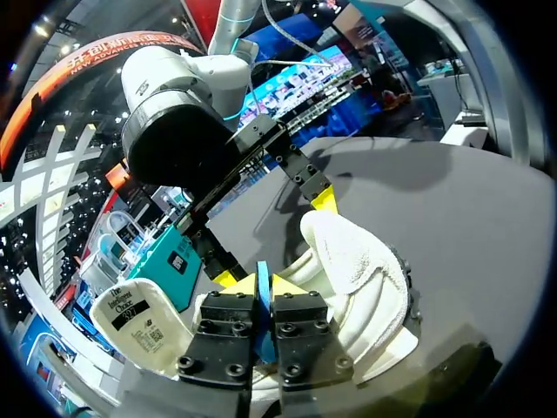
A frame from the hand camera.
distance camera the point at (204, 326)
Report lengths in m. 0.057 m, roughly.
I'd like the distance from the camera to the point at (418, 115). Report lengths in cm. It's roughly 171.9 cm from the lens.
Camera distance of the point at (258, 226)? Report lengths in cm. It's roughly 46.5 cm from the lens.
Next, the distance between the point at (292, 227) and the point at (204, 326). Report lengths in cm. 30.0 cm or so.
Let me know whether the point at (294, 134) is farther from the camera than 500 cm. nope
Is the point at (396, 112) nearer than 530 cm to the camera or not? yep
